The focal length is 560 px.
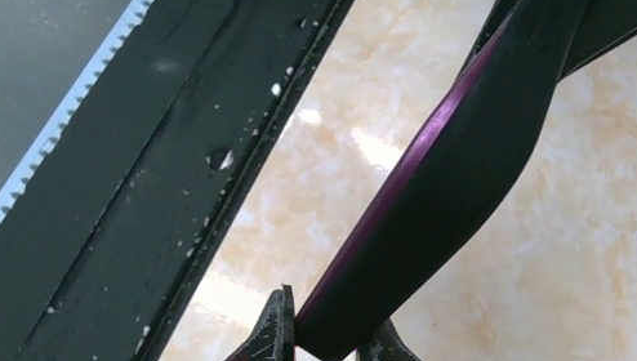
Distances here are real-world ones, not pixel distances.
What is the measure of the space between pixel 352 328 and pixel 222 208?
0.268 m

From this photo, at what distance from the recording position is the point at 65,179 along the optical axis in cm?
36.9

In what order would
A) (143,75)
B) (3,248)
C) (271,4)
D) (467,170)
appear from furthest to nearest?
(271,4) → (143,75) → (3,248) → (467,170)

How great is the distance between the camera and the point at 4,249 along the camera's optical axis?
0.350 metres

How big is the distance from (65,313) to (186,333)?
73 millimetres

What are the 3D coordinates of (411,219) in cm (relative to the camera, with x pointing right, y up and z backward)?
(1.8, -0.8, -10.6)

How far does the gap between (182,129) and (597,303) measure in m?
0.303

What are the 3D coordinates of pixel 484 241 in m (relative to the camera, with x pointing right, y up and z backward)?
(0.112, -0.041, -0.370)

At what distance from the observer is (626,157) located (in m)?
0.397

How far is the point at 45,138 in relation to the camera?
15.02 inches

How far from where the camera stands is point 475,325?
34.8 cm

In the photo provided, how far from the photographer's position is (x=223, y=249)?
36.2 centimetres

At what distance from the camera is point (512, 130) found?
10.7 centimetres

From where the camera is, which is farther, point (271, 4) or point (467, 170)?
point (271, 4)

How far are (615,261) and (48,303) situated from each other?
1.210 ft

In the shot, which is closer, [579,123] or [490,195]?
[490,195]

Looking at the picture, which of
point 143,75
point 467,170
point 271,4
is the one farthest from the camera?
point 271,4

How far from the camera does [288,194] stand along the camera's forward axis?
37.8 cm

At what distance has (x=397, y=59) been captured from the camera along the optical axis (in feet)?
1.380

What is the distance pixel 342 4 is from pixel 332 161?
0.426ft

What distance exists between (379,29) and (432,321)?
0.221 metres

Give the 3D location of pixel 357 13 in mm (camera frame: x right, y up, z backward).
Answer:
(31, 125, -435)

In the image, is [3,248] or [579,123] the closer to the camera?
[3,248]
